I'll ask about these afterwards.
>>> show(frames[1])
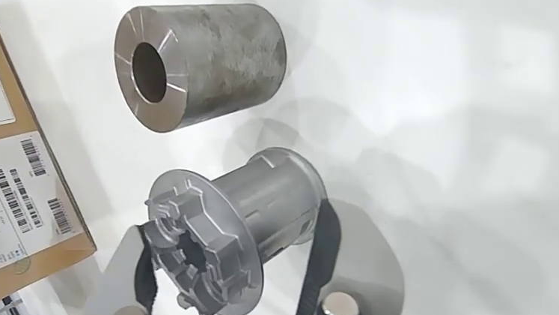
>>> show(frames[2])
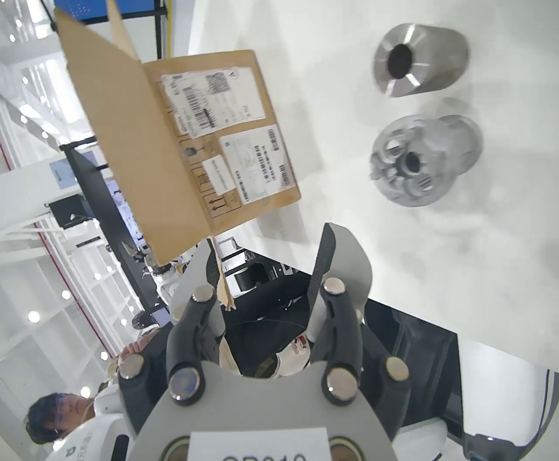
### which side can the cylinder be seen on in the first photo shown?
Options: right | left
left

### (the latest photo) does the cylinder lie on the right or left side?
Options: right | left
right

